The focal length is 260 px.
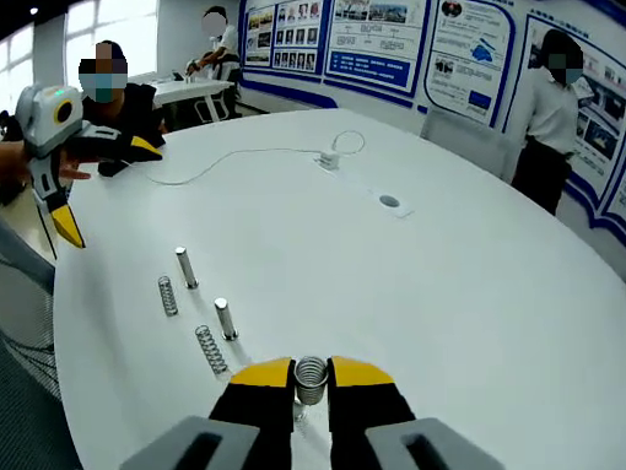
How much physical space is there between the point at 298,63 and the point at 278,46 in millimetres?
576

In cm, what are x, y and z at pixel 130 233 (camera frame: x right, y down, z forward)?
(-29.3, -0.3, 34.2)

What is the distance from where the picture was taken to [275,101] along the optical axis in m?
3.52

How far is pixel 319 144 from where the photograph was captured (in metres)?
0.70

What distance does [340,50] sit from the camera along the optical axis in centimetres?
225.7

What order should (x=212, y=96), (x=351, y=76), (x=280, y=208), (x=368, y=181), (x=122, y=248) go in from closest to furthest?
1. (x=122, y=248)
2. (x=280, y=208)
3. (x=368, y=181)
4. (x=212, y=96)
5. (x=351, y=76)

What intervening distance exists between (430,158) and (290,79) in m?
3.07

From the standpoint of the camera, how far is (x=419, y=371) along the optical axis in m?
0.23

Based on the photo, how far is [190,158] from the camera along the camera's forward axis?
56.7cm

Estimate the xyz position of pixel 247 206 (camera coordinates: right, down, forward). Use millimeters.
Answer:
(-111, -48, 426)

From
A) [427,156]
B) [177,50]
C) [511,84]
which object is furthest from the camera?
[177,50]

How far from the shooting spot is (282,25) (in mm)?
2688

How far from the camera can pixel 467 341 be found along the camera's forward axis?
254mm

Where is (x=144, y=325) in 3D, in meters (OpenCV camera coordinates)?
(-0.188, 0.101, 0.231)

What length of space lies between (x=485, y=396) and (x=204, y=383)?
29.4 cm

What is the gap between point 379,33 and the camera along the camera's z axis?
1.83 meters

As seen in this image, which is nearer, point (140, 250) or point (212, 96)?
point (140, 250)

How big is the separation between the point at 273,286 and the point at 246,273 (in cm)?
4.0

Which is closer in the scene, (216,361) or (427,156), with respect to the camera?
(216,361)

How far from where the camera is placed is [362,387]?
0.08m

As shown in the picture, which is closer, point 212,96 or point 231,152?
point 231,152

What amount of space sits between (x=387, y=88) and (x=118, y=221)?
2426 mm

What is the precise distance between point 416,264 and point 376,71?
2408mm
